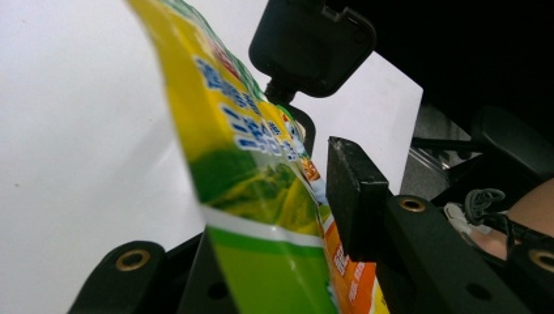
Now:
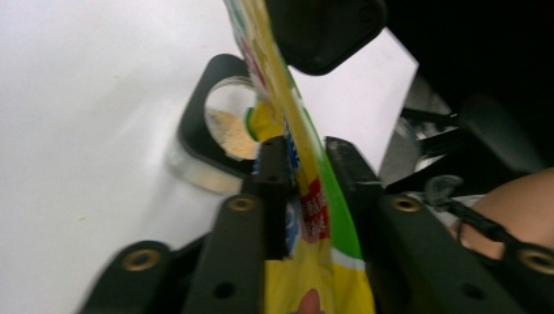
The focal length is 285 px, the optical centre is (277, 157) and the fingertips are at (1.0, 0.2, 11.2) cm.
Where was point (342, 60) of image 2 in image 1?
[345, 79]
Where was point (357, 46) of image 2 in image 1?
[355, 65]
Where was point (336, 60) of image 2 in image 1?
[340, 80]
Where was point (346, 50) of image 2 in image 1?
[347, 70]
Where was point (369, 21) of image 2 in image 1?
[361, 42]
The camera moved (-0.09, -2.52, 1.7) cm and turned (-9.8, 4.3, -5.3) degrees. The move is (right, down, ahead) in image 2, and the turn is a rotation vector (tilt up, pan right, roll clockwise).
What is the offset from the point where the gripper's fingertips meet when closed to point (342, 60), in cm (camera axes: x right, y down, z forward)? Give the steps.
Match in image 1: (345, 79)
Lens distortion: small
Without the rotation = (345, 79) rotated by (9.8, -4.3, 5.3) degrees = (336, 31)
Parallax in y = 31 - 60 = -29 px
Pixels from centre = 31 - 157 = -126 px
Depth = (focal length * move down - pixels from centre * move ahead) / parallax = (285 * (-2.52) - (-126) * 1.7) / (-29) = (-718.2 - (-214.2)) / (-29) = -504 / (-29) = 17.4 cm
Right of the camera = (x - centre x) * depth / focal length = (342 - 277) * 17.4 / 285 = 4.0 cm
Down from the camera = (y - centre y) * depth / focal length = (60 - 157) * 17.4 / 285 = -5.9 cm
From the fingertips = (right, down, depth) - fingertips = (4.0, -5.9, 17.4) - (1.0, 0.2, 11.2) = (3.0, -6.1, 6.2) cm
Would closing now pinch that exact spot? no
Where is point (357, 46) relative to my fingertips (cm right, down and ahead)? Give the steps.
Match in image 1: (355, 65)
Lens distortion: small
Without the rotation = (355, 65) rotated by (9.8, -4.3, 5.3) degrees = (348, 17)
Parallax in y = 17 - 46 = -29 px
Pixels from centre = 17 - 157 = -140 px
Depth = (focal length * move down - pixels from centre * move ahead) / parallax = (285 * (-2.52) - (-140) * 1.7) / (-29) = (-718.2 - (-238)) / (-29) = -480.2 / (-29) = 16.6 cm
Right of the camera = (x - centre x) * depth / focal length = (357 - 277) * 16.6 / 285 = 4.7 cm
Down from the camera = (y - centre y) * depth / focal length = (46 - 157) * 16.6 / 285 = -6.5 cm
From the fingertips = (right, down, depth) - fingertips = (4.7, -6.5, 16.6) - (1.0, 0.2, 11.2) = (3.7, -6.7, 5.4) cm
Would closing now pinch that exact spot? no
